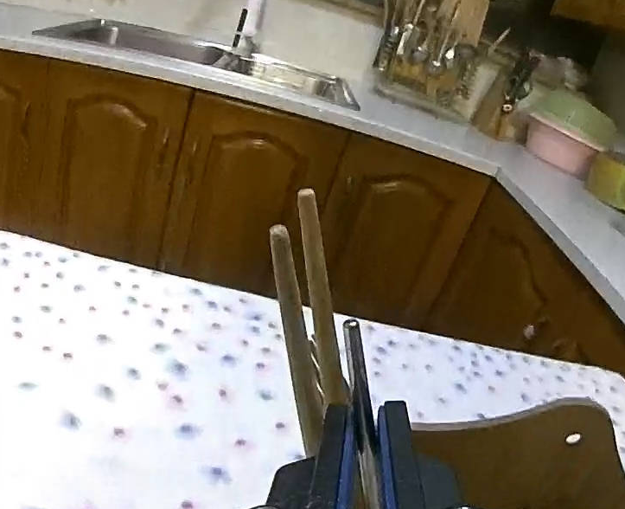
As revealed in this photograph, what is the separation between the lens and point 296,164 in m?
1.17

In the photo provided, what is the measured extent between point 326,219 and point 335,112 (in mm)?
253

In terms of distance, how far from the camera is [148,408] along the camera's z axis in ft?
1.11

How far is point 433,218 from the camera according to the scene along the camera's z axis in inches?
48.90

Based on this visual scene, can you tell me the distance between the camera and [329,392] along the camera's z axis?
0.13m

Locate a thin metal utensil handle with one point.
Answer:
(355, 360)

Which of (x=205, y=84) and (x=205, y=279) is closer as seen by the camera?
(x=205, y=84)

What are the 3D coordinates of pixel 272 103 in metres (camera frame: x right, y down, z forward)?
(-0.087, -0.320, 1.105)

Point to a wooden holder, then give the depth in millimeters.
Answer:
(545, 473), 171 millimeters

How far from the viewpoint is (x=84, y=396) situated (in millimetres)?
328

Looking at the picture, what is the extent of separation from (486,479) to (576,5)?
1.69m

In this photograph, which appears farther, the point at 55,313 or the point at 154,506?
the point at 55,313

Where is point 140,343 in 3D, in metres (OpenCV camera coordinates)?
(-0.133, 0.066, 0.393)

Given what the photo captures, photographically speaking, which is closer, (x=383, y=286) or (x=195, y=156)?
(x=195, y=156)

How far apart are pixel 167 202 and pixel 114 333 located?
84.7 centimetres

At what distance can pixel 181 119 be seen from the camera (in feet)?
3.64

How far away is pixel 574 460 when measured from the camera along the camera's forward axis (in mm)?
167

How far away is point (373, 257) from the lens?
1.29 m

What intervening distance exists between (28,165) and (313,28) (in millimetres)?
897
